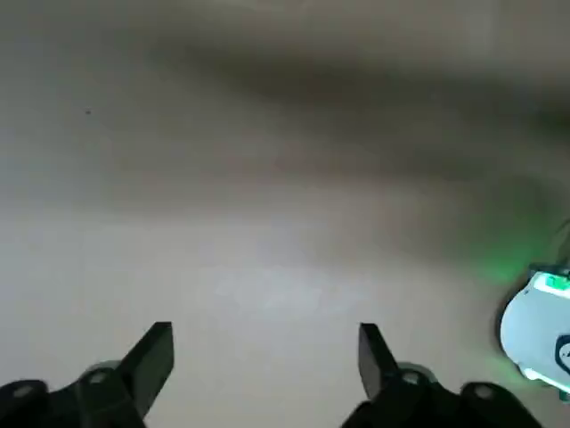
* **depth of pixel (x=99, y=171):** 0.42 meters.
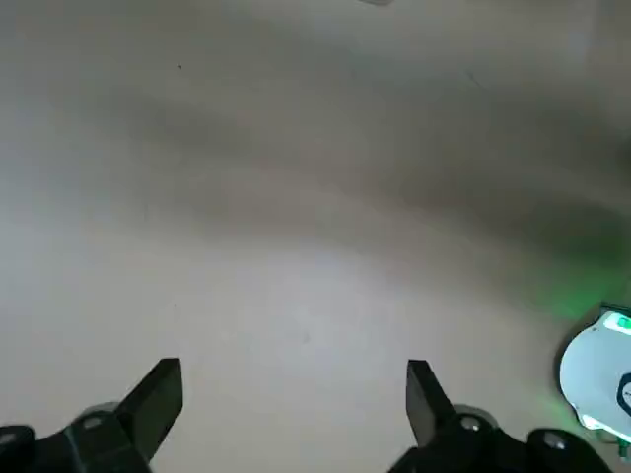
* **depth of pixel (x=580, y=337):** 0.60 meters.
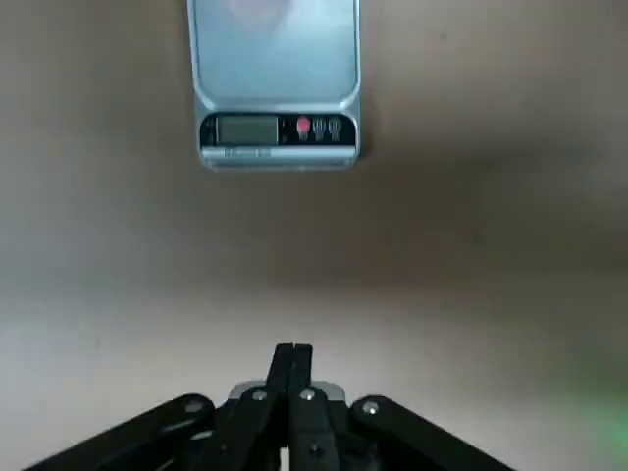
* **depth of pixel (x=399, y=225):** 0.39 meters.
